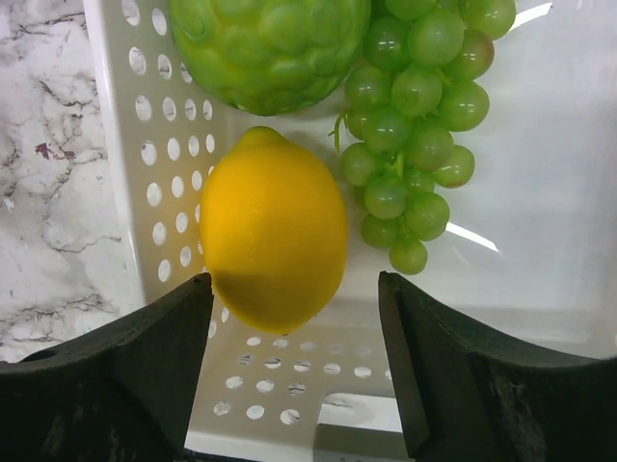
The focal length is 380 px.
whats the distance to the lemon near column 273, row 221 from the gripper fingers
No need to be exact. Say it as you would aloud. Answer: Twenty-seven millimetres
From the tips of the fingers, how far forward along the approach axis is the white basket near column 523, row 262? No need to be exact. Say it as you would aloud. Answer: Twenty-nine millimetres
How far should the hand move laterally to line up with the white basket? No need to be exact. Say it as you would aloud. Answer: Right by one hundred thirteen millimetres
